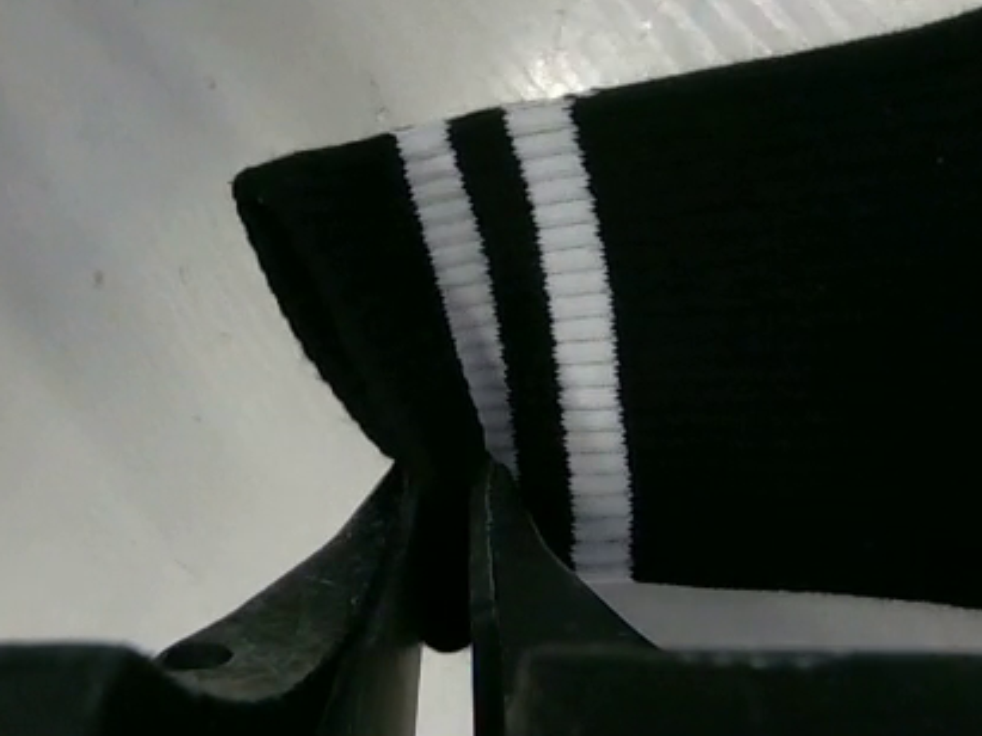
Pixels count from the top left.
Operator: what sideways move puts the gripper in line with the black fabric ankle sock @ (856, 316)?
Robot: right by 53mm
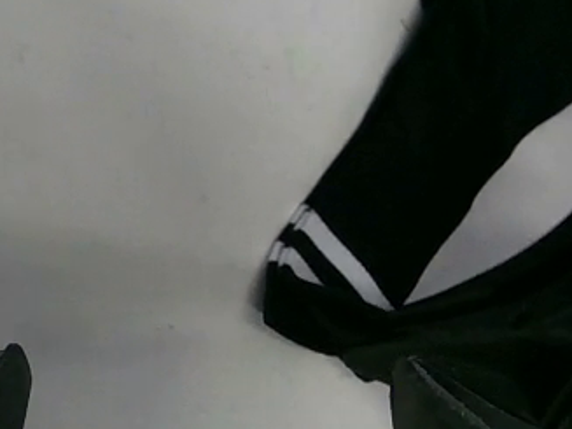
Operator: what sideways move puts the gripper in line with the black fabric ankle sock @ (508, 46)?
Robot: right by 131mm
